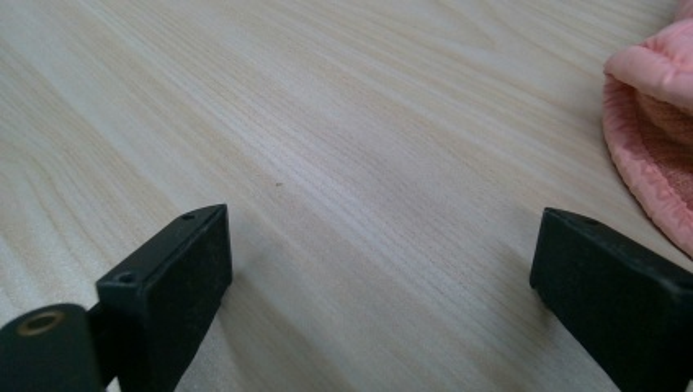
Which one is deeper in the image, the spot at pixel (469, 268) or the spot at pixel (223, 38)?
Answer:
the spot at pixel (223, 38)
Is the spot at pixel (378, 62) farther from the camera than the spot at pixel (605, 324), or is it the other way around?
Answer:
the spot at pixel (378, 62)
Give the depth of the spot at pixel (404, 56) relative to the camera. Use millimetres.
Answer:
143 mm
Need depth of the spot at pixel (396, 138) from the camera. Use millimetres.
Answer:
124 mm
